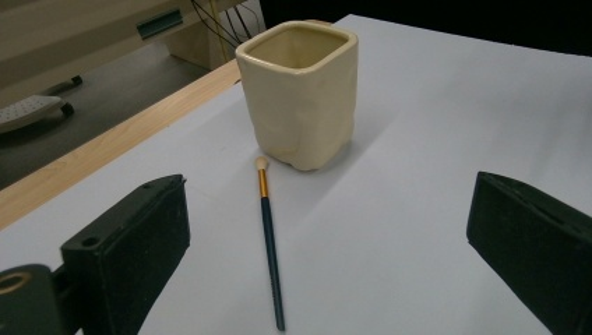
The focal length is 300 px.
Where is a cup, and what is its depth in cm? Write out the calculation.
Pixel: (296, 60)
Edge pixels: (293, 166), (298, 21)
Apparent size = √((298 - 293)² + (166 - 21)²) = 145 px
Actual size ≈ 13.2 cm
Distance from the camera = focal length · actual size / apparent size = 300 · 13.2 / 145 = 27.3 cm
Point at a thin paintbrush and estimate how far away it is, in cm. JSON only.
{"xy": [261, 164], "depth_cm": 30.0}
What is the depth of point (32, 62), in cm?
105.2
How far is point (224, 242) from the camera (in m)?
0.25
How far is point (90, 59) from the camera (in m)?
1.18
